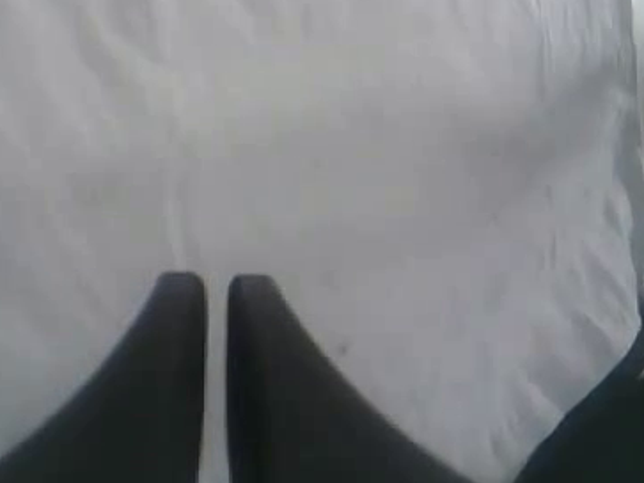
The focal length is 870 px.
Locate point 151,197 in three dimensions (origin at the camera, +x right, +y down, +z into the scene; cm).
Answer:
(-4.0, -1.0, 20.1)

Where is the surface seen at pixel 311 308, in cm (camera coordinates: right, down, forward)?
(-0.3, 1.9, 25.7)

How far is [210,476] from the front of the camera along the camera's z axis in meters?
0.225

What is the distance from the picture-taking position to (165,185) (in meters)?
0.204

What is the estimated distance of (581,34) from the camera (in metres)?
0.429

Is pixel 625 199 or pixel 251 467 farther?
pixel 625 199

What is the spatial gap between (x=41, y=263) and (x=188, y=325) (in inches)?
3.44

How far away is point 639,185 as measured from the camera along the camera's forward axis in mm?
515

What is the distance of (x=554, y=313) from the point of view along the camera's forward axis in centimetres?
41.0

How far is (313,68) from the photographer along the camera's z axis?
9.85 inches

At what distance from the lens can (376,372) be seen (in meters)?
0.289

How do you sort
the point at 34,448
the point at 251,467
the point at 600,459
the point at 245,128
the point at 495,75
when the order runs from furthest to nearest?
the point at 600,459
the point at 495,75
the point at 245,128
the point at 251,467
the point at 34,448

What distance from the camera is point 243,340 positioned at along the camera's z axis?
100mm

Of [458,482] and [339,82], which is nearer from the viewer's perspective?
[458,482]

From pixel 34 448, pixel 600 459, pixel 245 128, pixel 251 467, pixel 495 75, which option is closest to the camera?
pixel 34 448

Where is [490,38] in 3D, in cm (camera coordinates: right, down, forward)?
(6.6, -8.0, 34.6)

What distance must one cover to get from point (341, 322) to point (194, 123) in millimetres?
87

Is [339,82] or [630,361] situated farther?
[630,361]

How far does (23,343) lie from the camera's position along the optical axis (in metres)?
0.174

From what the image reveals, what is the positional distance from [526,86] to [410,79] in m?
0.099

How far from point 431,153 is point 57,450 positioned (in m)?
0.252

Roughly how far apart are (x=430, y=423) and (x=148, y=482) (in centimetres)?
26.0
